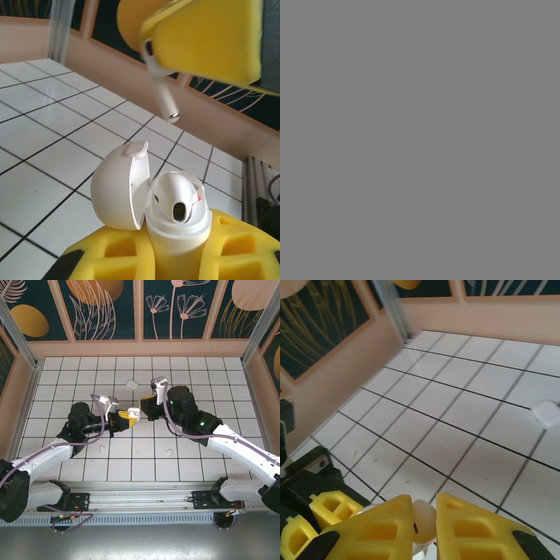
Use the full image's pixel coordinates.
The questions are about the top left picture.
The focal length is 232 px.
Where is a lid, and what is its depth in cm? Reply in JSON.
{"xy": [117, 190], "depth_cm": 6.5}
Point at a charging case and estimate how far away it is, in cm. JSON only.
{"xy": [178, 242], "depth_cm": 6.4}
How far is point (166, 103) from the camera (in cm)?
9.3
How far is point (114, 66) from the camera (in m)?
0.751
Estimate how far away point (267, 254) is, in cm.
6.0
